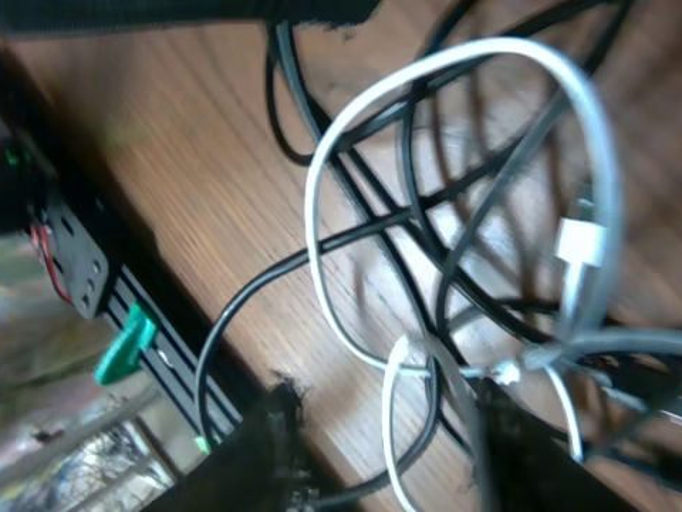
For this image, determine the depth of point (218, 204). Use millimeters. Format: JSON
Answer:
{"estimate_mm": 261}
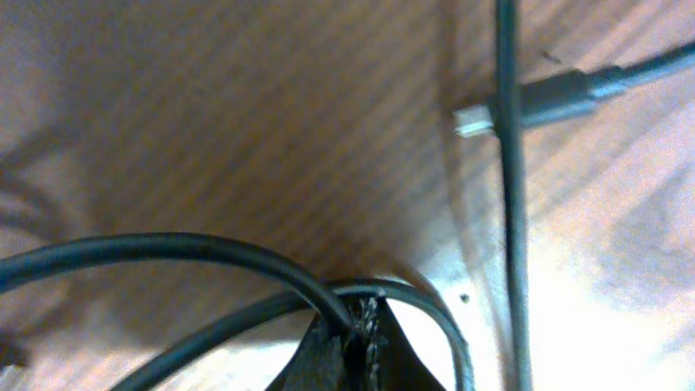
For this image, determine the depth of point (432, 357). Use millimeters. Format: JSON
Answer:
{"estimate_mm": 104}
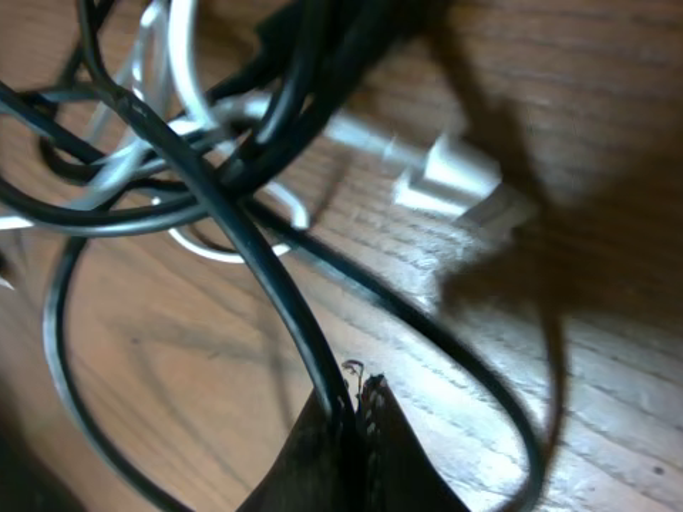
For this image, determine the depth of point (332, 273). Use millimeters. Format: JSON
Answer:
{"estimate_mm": 128}
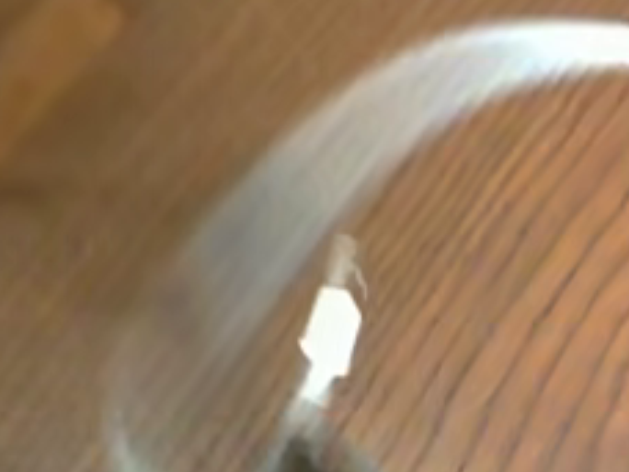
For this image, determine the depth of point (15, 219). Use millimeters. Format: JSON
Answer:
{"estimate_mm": 196}
